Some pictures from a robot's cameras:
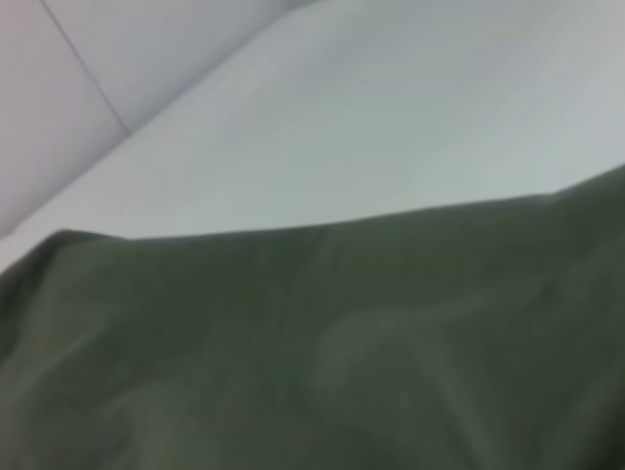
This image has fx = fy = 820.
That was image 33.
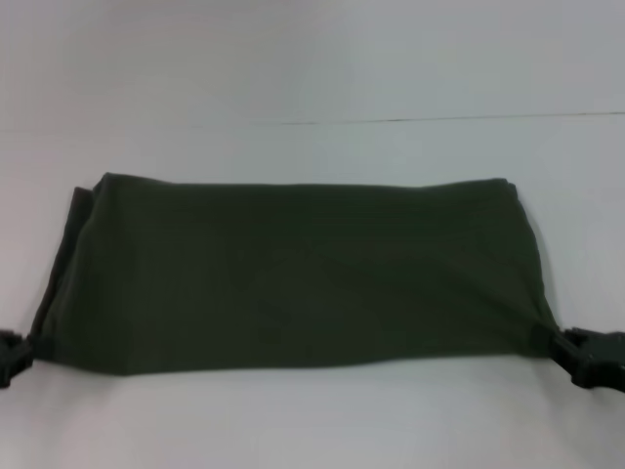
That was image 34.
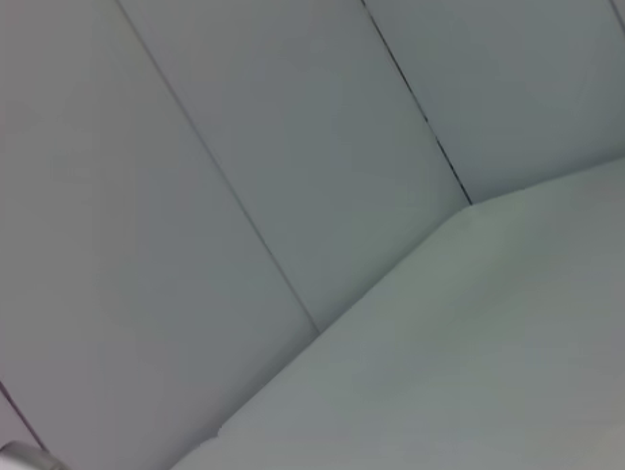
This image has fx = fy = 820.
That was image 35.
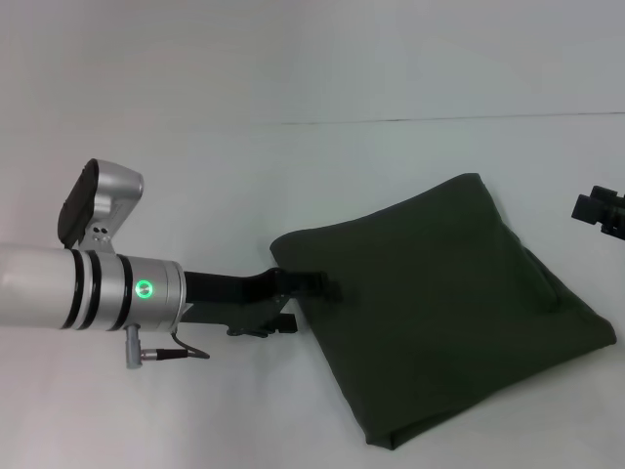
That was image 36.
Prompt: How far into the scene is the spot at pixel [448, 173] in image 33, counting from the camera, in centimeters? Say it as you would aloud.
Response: forty-nine centimetres

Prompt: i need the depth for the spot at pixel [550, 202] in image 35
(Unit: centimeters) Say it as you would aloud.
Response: one hundred eleven centimetres

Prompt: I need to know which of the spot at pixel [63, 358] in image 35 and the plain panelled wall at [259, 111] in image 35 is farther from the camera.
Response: the plain panelled wall at [259, 111] in image 35

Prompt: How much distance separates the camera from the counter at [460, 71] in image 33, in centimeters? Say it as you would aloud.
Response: sixty-five centimetres

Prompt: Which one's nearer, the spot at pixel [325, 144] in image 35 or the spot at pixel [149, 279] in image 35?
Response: the spot at pixel [149, 279] in image 35

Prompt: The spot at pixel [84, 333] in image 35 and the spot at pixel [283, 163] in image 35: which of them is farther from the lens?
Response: the spot at pixel [283, 163] in image 35

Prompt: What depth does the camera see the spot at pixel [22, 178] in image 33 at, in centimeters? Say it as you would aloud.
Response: ninety-nine centimetres

